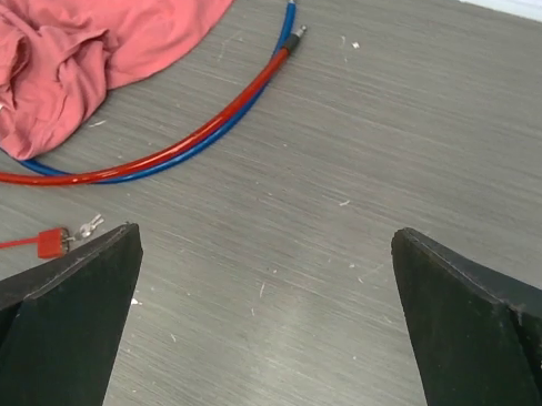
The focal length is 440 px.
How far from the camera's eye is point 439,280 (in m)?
0.11

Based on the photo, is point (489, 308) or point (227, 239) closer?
point (489, 308)

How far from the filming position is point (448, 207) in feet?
1.61

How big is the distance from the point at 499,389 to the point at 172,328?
460mm

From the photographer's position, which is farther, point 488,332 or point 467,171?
point 467,171

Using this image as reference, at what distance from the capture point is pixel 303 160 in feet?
1.73

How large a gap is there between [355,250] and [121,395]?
30.8cm

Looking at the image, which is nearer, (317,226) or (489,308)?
(489,308)

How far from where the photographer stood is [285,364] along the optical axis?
0.48m

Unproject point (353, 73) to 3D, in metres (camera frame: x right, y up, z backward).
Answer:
(0.105, 0.164, -0.546)

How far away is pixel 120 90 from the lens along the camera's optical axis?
1.922 ft

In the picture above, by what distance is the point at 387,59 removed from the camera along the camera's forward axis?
0.54 metres

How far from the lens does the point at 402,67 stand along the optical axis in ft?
1.77

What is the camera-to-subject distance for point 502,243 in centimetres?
47.4

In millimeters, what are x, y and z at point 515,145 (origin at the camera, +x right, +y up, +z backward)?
(282, 66, -497)

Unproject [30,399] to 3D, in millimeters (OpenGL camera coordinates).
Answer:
(-46, -38, -85)

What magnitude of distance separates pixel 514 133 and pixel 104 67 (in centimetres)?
52.1

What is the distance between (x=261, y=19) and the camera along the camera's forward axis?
1.913ft

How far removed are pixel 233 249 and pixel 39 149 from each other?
0.29m

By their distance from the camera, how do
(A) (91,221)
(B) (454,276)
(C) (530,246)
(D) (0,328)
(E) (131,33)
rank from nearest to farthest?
(D) (0,328), (B) (454,276), (C) (530,246), (A) (91,221), (E) (131,33)

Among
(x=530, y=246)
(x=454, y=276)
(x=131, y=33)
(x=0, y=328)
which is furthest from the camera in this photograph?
(x=131, y=33)

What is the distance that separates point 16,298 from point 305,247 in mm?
429

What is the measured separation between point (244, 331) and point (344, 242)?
14.9 cm
